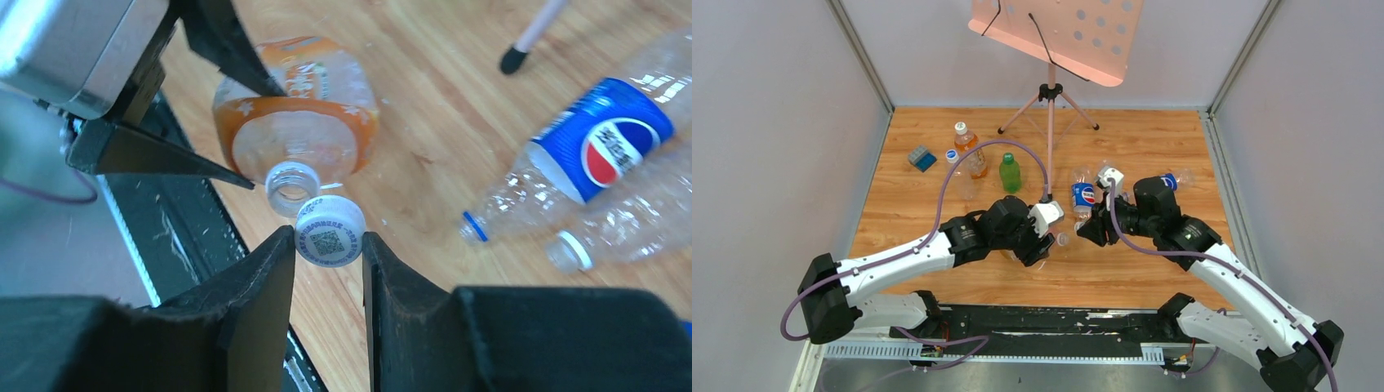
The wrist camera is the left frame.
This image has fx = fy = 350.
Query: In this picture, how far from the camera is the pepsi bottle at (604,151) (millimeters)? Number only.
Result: 257
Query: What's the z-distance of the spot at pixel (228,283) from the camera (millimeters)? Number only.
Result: 86
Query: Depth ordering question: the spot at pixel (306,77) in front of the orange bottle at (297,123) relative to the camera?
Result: no
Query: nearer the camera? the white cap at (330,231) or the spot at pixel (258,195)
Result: white cap at (330,231)
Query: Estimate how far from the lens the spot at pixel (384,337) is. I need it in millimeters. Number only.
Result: 77
